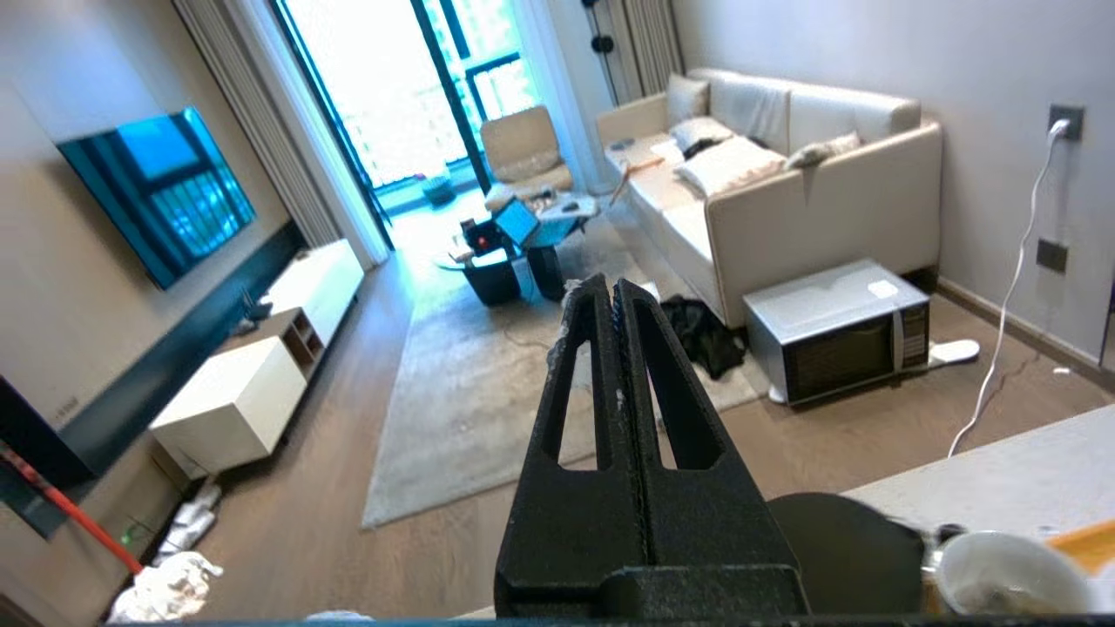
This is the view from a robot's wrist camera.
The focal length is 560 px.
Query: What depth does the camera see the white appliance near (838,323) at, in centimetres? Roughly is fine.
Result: 172 centimetres from the camera.
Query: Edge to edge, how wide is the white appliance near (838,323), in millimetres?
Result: Just about 554 millimetres.
